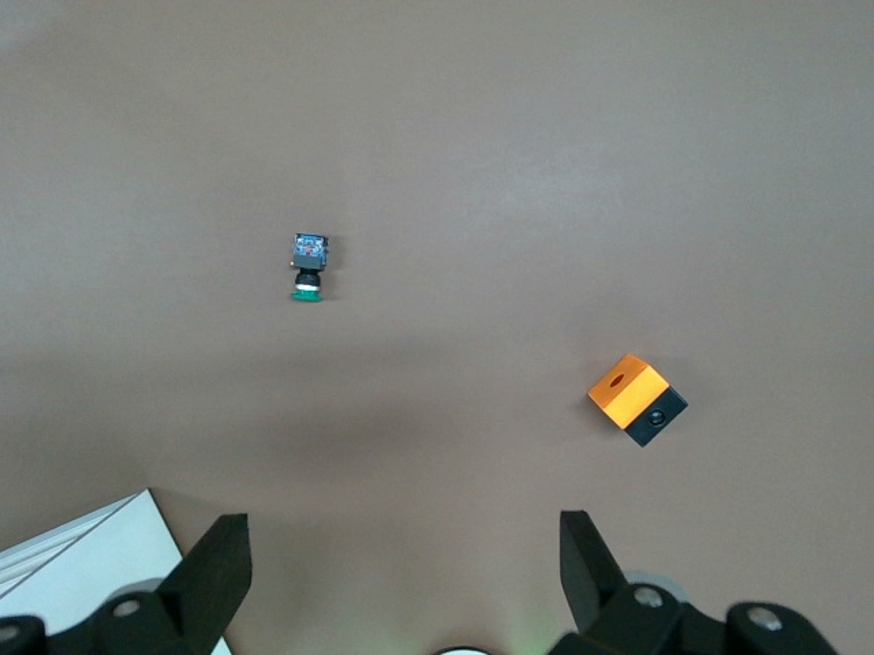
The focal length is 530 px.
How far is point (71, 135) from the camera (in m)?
0.64
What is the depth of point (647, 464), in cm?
67.1
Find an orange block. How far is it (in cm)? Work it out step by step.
Location: (632, 385)
Edge pixels: (605, 412), (650, 367)
Size in the image = √((650 - 605)² + (412 - 367)²) = 64 px
Real size ≈ 7.0 cm
Distance = focal length · real size / size in the image = 530 · 7.0 / 64 = 58.0 cm
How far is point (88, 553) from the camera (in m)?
0.57
